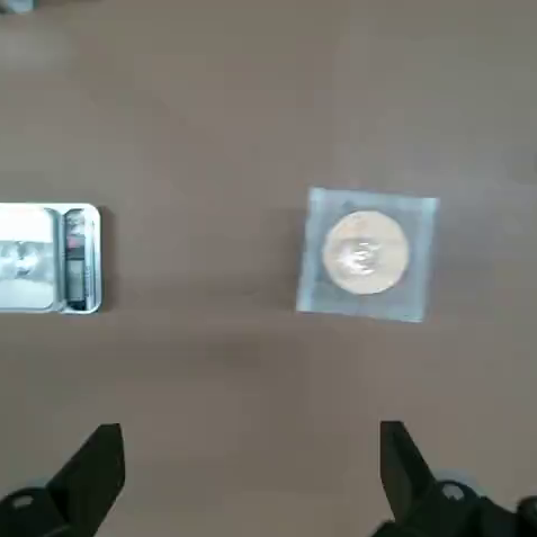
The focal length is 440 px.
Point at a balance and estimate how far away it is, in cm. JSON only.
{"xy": [77, 258], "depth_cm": 58.3}
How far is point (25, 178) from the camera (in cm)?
60.9
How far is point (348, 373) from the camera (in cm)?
57.2
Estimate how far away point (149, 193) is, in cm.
58.8
